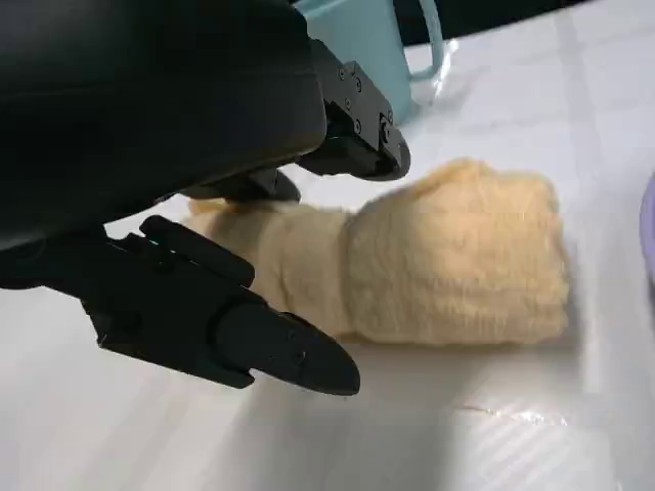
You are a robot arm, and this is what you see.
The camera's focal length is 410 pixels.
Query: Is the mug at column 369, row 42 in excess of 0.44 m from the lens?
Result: No.
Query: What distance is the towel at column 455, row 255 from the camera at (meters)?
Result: 0.125 m.
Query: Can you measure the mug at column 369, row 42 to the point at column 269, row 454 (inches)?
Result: 10.3 in.
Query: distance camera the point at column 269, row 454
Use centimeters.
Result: 15.8 cm.
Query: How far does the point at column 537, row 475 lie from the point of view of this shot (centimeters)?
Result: 11.8 cm.
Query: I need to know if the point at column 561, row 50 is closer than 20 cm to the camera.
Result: No.
